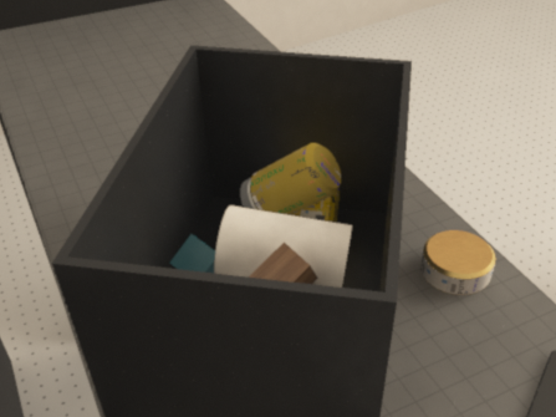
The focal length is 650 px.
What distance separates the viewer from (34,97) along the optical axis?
115.0 cm

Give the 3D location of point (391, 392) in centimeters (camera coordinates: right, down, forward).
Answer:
(11.6, 18.9, 65.9)

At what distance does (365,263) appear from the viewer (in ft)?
2.644

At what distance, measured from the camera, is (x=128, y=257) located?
0.630m

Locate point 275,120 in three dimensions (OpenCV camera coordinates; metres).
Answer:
(-0.003, -0.109, 0.823)

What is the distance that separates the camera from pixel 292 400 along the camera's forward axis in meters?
0.556

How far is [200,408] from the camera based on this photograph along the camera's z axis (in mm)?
589

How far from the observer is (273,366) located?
1.743ft

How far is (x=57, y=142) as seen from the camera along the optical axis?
103.8 cm

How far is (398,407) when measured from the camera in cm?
64.5
